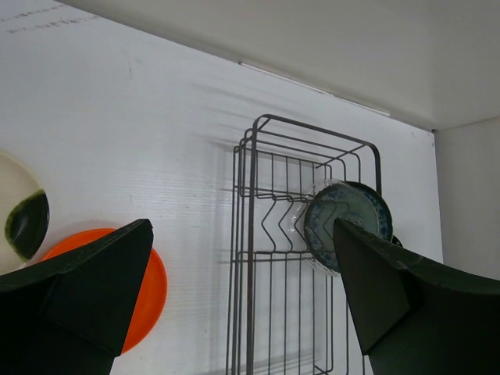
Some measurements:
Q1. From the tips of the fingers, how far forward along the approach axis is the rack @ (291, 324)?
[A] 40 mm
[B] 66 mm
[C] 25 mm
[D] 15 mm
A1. B

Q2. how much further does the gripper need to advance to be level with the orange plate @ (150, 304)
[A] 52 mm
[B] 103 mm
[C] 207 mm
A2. A

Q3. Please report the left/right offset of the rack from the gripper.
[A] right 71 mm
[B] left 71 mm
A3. A

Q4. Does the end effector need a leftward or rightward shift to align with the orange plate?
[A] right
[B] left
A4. B

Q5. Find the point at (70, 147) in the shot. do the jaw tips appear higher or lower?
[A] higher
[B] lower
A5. B

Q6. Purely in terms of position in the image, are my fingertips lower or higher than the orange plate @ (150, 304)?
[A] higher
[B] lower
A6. A

